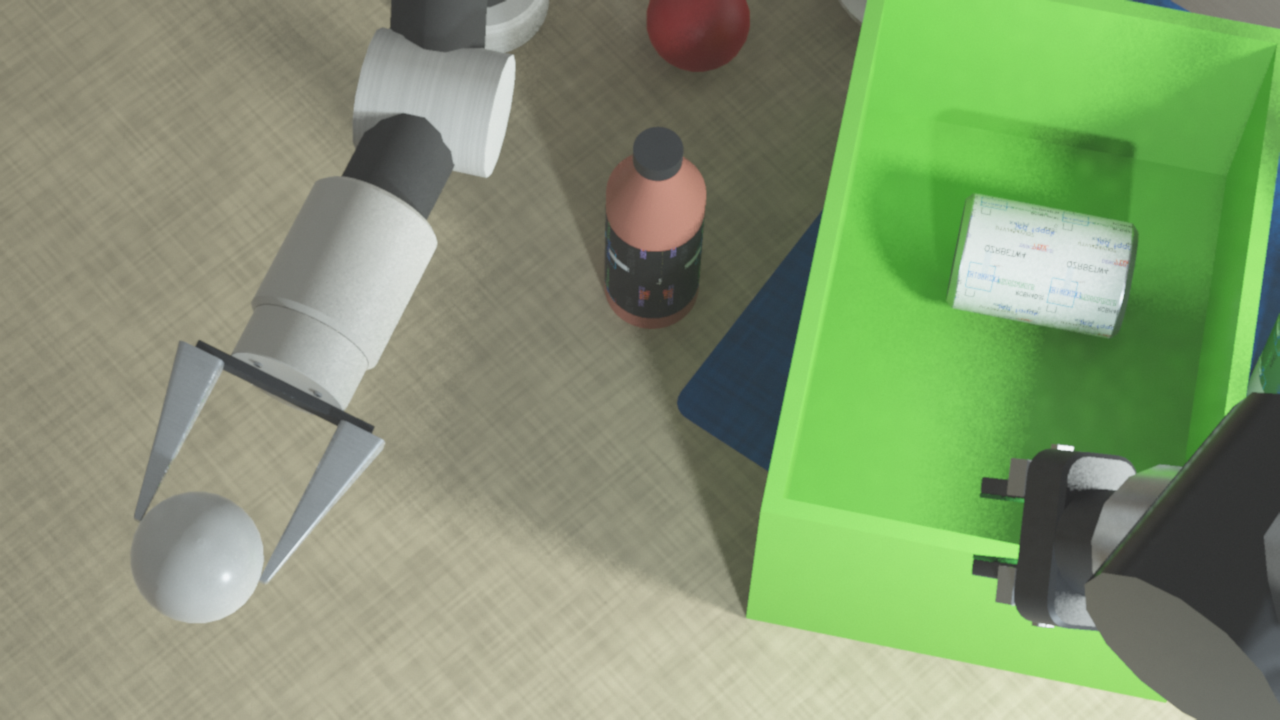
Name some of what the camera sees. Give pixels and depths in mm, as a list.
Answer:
- ball (196, 557): 1573 mm

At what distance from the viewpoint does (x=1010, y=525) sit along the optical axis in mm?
1979

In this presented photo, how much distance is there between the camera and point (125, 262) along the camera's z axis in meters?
2.050

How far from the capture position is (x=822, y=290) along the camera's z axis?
1.859 m

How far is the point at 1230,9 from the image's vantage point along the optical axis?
280.0 cm

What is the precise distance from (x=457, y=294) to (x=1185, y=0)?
1047 mm

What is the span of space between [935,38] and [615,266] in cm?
25.1

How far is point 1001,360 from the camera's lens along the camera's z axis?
2.027 meters

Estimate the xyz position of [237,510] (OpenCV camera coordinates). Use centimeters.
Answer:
(-20.2, 7.6, 159.7)

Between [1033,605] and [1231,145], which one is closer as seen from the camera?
[1033,605]

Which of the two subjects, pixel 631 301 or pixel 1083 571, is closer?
pixel 1083 571

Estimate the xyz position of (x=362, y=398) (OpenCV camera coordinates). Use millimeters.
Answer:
(-175, 24, 2011)

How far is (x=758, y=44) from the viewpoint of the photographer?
6.984 feet

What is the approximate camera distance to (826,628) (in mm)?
1939

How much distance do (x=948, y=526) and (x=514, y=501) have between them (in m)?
0.270

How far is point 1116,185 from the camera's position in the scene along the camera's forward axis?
2084 mm

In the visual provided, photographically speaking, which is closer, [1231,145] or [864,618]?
[864,618]

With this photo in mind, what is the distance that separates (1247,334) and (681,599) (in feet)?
1.248
